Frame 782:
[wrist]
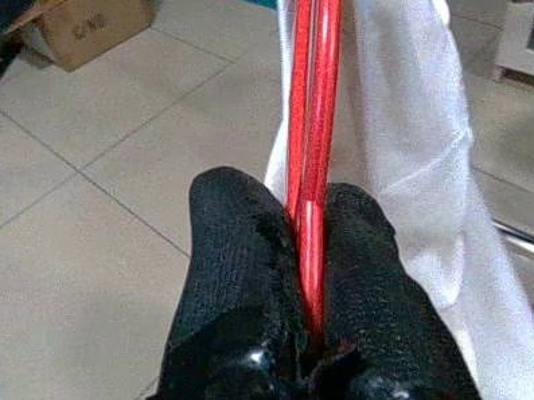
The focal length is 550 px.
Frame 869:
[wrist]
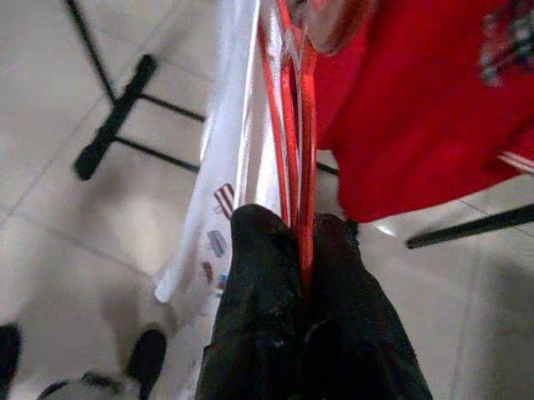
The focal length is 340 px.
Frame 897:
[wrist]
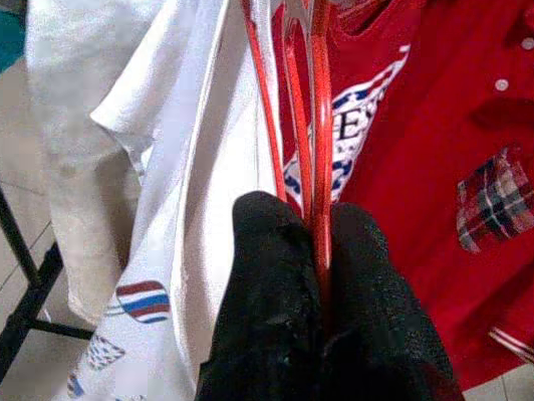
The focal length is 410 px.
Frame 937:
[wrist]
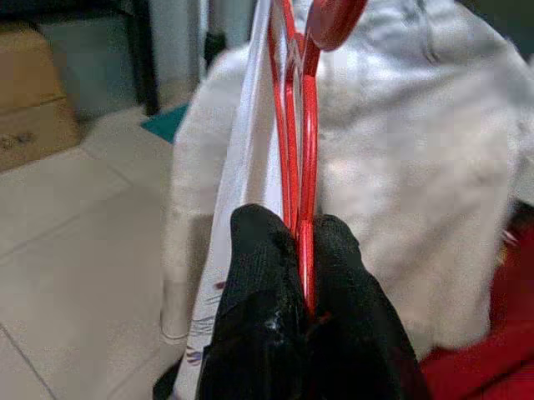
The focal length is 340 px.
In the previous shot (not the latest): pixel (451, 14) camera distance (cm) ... 32
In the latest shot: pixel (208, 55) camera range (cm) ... 39
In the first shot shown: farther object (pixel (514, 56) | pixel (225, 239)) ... pixel (514, 56)
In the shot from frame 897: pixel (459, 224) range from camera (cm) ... 40
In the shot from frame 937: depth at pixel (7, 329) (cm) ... 79
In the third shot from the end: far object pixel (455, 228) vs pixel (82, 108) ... pixel (82, 108)
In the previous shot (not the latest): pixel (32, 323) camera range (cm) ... 75
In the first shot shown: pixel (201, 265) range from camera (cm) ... 7
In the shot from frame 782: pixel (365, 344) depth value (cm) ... 6
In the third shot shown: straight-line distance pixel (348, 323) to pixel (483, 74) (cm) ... 34
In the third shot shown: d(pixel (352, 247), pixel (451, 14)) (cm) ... 33
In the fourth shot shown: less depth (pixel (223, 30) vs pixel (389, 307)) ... pixel (389, 307)
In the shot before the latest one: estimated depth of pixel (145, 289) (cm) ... 21
